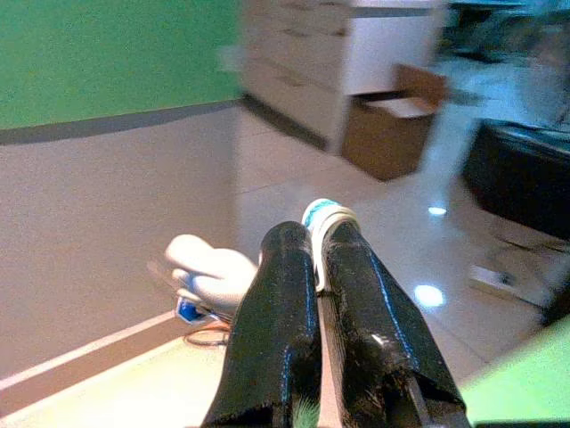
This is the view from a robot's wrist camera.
What's the range from the camera to the spot at pixel (132, 113)?
=> It's roughly 0.610 m from the lens.
is the spot at pixel (75, 229) nearer to camera compared to the spot at pixel (337, 232)
Write 1 for yes and 0 for no.
=> 0
How distant is the spot at pixel (109, 198) from the spot at pixel (16, 407)?
=> Around 0.548 m, point to point.
Distance, the spot at pixel (337, 232) to the spot at pixel (83, 100)?
=> 0.596 m
Need depth of the spot at pixel (118, 138) from the camera.
=> I'd estimate 0.621 m.
From the camera's point of view, how much farther is the spot at pixel (16, 407) than the spot at pixel (109, 198)?
=> Estimated 0.133 m.
